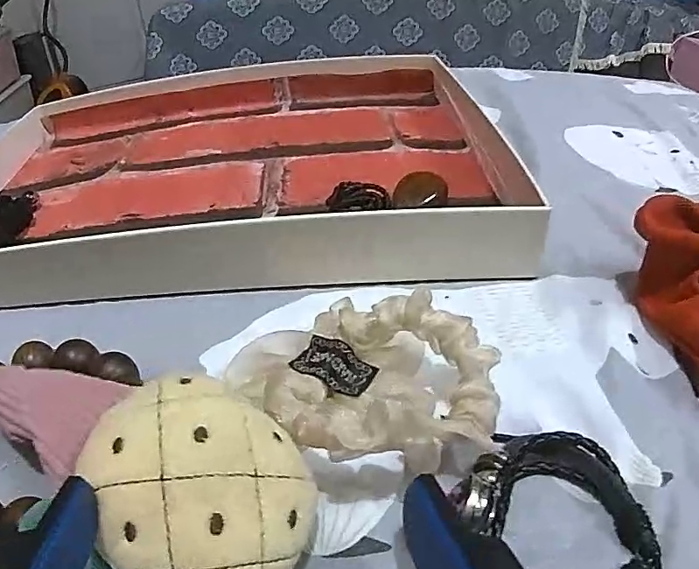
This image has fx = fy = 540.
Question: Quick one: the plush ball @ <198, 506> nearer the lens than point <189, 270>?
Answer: Yes.

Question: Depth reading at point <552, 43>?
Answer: It's roughly 145.0 cm from the lens.

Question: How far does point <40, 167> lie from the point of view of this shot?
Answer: It's about 35.7 cm away.

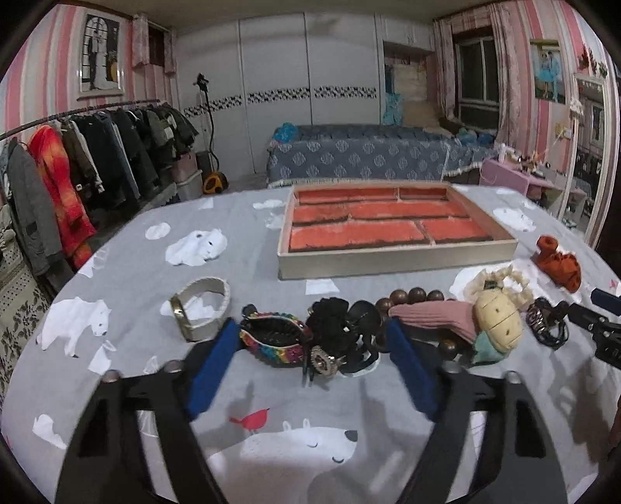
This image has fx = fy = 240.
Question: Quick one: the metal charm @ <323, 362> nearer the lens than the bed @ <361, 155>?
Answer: Yes.

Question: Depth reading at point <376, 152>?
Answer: It's roughly 143.7 cm from the lens.

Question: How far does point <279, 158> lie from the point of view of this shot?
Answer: It's about 141.8 cm away.

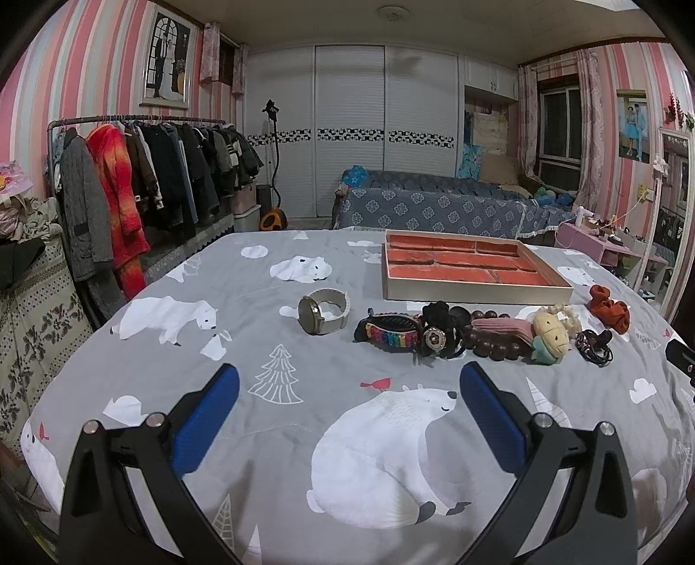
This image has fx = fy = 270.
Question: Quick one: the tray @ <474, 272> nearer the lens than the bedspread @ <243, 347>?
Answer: No.

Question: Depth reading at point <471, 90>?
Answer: It's roughly 270.4 cm from the lens.

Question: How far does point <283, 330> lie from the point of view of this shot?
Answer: It's about 31.5 cm away.

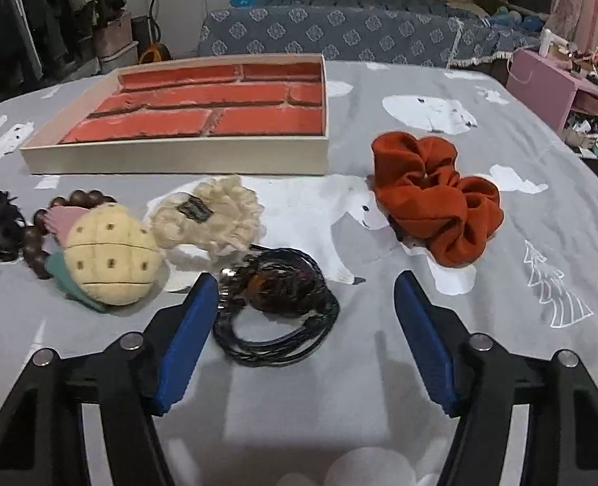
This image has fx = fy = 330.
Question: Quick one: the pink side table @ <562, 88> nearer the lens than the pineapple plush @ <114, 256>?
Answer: No.

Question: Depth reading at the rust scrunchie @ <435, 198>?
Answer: It's roughly 18.5 cm from the lens.

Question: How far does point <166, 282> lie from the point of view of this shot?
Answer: It's about 18.6 cm away.

